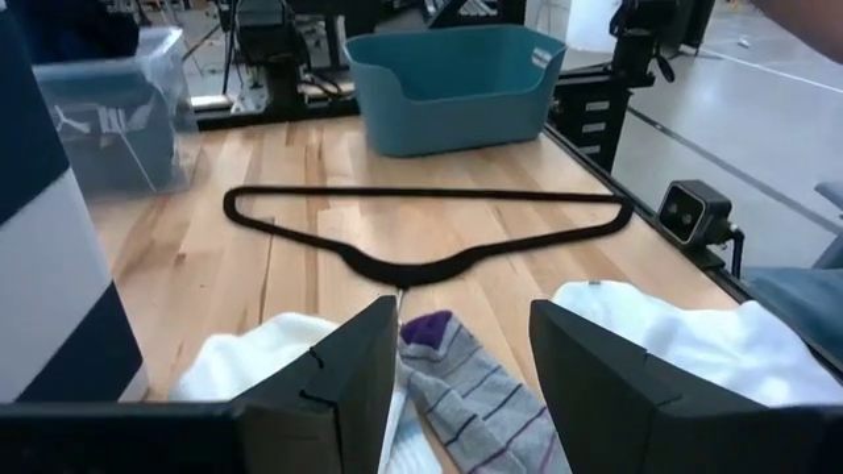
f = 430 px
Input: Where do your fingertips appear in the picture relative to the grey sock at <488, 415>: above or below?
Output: above
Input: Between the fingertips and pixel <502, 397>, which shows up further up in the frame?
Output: the fingertips
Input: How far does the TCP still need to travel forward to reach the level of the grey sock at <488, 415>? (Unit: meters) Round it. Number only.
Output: 0.11
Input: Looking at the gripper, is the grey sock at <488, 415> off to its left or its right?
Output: right
